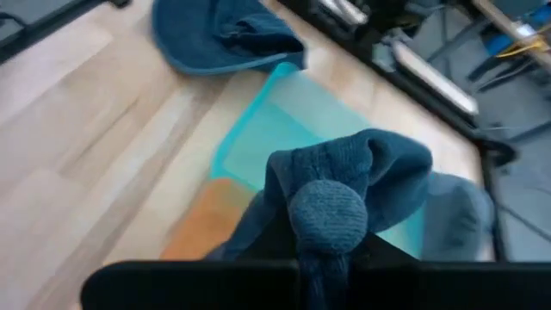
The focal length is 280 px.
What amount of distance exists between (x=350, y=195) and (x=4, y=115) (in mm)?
317

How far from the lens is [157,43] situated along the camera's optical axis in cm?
35.6

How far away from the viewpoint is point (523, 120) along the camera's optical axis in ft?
10.907

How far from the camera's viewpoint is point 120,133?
11.22 inches

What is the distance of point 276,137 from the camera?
377 mm

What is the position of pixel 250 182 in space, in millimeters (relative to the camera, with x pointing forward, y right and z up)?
(328, -30, -29)

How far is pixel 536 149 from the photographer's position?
3146mm

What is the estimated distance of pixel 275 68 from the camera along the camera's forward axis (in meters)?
0.405

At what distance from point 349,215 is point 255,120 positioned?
31.3 cm

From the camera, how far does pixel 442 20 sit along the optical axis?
3.510 meters

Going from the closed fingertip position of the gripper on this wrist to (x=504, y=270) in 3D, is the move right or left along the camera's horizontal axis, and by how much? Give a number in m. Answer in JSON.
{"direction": "right", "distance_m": 0.018}

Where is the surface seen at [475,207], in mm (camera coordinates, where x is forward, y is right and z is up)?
(419, 303, -76)

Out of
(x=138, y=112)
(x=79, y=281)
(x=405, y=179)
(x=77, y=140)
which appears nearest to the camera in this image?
(x=405, y=179)

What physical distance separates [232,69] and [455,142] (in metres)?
0.504

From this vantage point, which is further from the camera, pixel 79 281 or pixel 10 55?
pixel 10 55

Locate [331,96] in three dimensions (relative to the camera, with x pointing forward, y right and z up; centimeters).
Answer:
(47.3, 9.3, 10.4)

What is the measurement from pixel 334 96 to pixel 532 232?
2886 millimetres

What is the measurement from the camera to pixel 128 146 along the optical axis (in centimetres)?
28.3

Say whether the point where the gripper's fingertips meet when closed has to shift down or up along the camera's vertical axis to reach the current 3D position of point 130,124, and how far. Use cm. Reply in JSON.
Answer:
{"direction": "up", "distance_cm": 5.3}

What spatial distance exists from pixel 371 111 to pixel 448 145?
0.202 m

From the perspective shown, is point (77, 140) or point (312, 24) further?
point (312, 24)

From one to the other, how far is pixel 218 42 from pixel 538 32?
2.419 meters

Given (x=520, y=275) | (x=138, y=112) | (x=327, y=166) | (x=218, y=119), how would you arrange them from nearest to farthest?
(x=520, y=275)
(x=327, y=166)
(x=138, y=112)
(x=218, y=119)

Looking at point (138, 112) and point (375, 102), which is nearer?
point (138, 112)

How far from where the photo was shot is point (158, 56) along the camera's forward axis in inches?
13.76

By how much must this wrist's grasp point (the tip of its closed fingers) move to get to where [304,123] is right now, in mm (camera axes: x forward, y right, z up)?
(302, 31, 68)

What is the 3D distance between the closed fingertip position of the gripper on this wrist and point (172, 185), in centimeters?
21.2
